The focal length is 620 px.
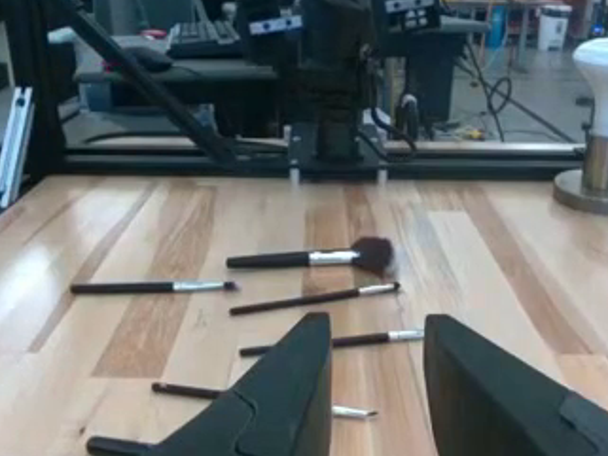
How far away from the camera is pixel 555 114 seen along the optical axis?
3552 mm

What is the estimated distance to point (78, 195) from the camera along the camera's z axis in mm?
687

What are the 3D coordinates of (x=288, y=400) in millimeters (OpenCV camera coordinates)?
(-2, 20, 72)

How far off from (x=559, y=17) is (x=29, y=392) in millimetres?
4101

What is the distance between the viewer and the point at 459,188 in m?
0.719

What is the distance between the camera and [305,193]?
693 millimetres

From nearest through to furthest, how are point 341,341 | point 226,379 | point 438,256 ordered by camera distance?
1. point 226,379
2. point 341,341
3. point 438,256

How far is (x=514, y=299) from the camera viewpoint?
1.583ft

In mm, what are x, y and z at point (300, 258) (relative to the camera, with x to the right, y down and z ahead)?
(-3, 26, 534)

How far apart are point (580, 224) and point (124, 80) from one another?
53.8 cm

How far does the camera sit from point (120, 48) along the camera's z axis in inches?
28.12

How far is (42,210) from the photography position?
2.116ft

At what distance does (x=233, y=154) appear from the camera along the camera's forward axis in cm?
75.5

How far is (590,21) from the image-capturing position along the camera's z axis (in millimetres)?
3802

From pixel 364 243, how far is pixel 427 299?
9.8 centimetres

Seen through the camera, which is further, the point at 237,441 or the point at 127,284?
the point at 127,284

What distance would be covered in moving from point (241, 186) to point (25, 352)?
13.83 inches

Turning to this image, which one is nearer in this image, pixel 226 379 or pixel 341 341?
pixel 226 379

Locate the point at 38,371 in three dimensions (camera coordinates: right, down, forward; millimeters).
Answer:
(-169, 92, 395)

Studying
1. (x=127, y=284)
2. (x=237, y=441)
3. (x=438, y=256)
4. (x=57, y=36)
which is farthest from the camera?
(x=57, y=36)

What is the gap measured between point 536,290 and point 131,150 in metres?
0.523
